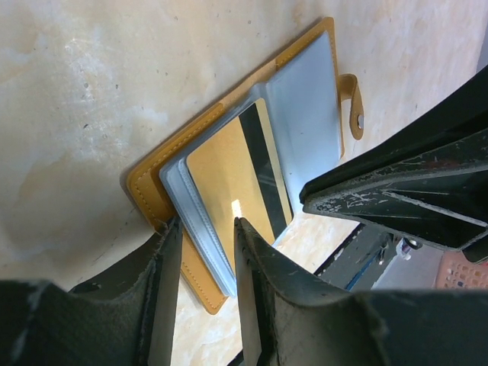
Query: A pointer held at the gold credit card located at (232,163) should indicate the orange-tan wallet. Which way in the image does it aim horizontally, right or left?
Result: Left.
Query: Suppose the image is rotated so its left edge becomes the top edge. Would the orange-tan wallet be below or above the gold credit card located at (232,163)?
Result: Above.
